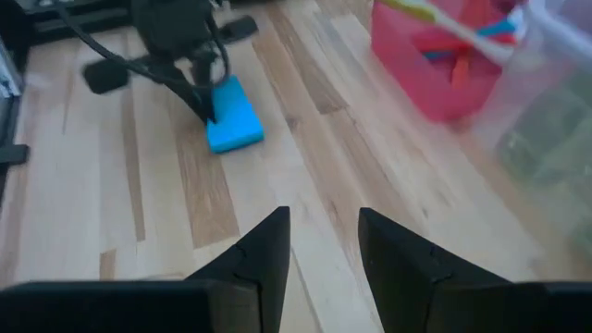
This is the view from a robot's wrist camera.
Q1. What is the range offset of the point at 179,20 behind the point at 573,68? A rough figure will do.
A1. 6 centimeters

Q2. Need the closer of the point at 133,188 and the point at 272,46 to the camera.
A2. the point at 133,188

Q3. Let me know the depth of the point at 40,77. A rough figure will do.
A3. 42 centimeters

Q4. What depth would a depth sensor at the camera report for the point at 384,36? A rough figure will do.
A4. 39 centimeters

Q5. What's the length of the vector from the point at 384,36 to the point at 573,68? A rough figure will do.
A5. 22 centimeters

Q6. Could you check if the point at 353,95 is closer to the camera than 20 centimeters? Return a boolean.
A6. false

